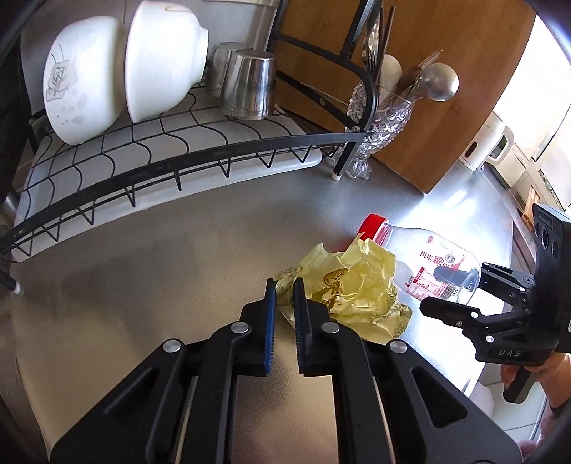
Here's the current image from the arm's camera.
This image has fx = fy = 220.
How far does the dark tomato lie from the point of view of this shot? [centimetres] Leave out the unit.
no dark tomato in this image

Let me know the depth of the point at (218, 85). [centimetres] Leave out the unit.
23.0

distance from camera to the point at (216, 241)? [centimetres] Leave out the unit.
17.4

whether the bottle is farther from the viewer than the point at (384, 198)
no

